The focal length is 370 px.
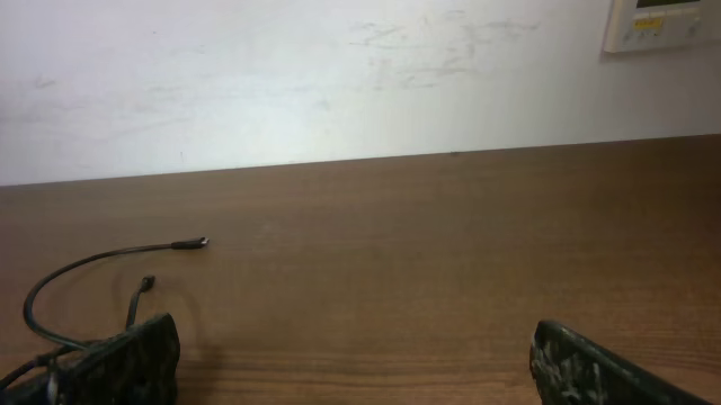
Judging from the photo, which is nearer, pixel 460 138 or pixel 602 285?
pixel 602 285

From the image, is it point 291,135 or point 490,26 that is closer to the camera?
point 490,26

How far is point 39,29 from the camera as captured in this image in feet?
1.81

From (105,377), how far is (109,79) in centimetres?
66.4

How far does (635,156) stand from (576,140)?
9.0cm

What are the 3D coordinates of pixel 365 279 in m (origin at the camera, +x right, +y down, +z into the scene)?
(0.008, 0.079, 0.368)

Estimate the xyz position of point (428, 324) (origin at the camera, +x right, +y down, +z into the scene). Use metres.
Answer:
(0.061, 0.105, 0.311)

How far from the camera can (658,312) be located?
298 millimetres

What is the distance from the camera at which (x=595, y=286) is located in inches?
12.97

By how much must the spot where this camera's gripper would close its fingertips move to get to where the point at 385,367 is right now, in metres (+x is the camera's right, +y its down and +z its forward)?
(0.022, 0.093, 0.184)

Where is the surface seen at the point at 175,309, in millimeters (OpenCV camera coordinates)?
(-178, 107, 356)

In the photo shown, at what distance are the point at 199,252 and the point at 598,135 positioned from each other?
2.097 ft

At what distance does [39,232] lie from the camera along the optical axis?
0.52 metres

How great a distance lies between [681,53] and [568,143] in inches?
7.52

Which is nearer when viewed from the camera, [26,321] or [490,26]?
[26,321]

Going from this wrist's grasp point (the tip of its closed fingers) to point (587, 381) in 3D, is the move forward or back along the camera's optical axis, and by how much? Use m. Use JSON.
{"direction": "back", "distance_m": 0.022}

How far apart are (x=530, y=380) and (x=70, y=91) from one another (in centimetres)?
74.9

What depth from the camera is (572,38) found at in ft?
1.76

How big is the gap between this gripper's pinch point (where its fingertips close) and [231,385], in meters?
0.23

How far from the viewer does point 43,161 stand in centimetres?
65.6

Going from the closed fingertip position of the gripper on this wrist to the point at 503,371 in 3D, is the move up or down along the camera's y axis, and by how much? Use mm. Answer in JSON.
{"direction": "down", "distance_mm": 90}

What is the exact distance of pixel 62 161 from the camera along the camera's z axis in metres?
0.66

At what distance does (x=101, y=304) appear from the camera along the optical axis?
0.37 metres

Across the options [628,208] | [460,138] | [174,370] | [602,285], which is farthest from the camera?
[460,138]

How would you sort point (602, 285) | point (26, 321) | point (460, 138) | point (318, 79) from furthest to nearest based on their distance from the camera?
point (460, 138) > point (318, 79) > point (26, 321) > point (602, 285)

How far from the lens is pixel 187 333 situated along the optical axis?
0.33 m

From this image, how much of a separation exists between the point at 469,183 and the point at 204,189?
0.41 metres
